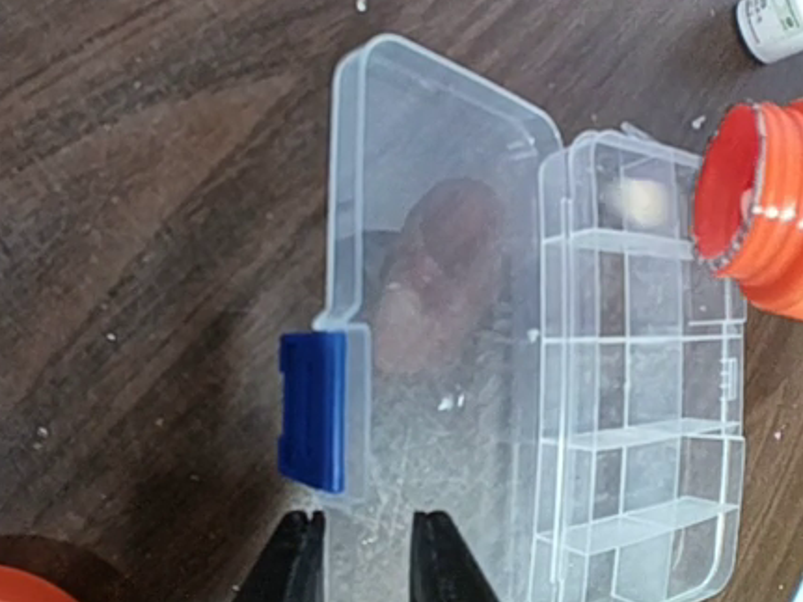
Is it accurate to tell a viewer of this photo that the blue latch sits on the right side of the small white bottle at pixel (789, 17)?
No.
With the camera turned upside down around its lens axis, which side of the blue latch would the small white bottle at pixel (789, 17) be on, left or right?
Left.
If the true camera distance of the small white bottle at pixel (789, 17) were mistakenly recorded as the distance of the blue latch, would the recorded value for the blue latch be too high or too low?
Too high.
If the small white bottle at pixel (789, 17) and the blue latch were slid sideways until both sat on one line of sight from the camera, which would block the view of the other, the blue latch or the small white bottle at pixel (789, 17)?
The blue latch.
